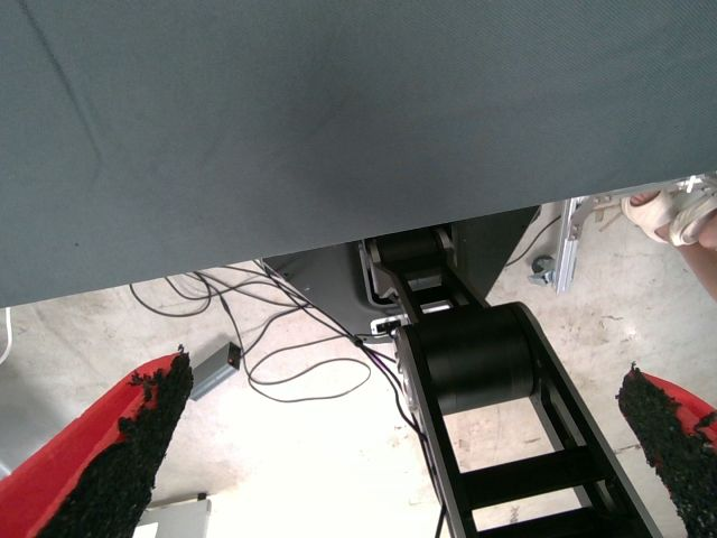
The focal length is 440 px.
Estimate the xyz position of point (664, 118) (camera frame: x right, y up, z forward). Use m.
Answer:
(0.166, 0.087, 0.241)

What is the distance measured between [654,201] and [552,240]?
30.6 cm

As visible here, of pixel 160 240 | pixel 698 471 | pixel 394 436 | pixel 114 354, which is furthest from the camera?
pixel 394 436

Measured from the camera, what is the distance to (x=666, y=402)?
0.084m

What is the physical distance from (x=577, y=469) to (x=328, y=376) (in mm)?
1283

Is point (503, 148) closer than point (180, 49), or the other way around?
point (180, 49)

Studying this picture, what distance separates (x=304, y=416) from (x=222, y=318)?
23.60 inches

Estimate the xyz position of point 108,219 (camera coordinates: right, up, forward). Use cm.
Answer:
(-13.3, 2.9, 22.3)

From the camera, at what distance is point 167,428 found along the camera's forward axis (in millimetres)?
84

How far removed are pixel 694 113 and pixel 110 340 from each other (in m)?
1.551

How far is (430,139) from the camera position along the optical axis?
0.744 feet

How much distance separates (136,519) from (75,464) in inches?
0.75

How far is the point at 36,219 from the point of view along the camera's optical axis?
218 millimetres

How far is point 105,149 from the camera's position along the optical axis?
0.670 feet

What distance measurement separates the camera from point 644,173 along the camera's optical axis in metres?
0.259

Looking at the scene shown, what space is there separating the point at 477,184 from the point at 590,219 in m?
1.327

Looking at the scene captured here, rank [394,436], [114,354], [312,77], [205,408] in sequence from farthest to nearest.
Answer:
[394,436] → [205,408] → [114,354] → [312,77]

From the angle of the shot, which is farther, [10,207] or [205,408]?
[205,408]

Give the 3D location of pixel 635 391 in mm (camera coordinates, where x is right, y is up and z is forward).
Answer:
(58, -25, 93)

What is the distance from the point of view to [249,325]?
4.729 ft

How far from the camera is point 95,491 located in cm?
6.3

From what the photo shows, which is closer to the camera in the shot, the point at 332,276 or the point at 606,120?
the point at 606,120

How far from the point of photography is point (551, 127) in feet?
0.765
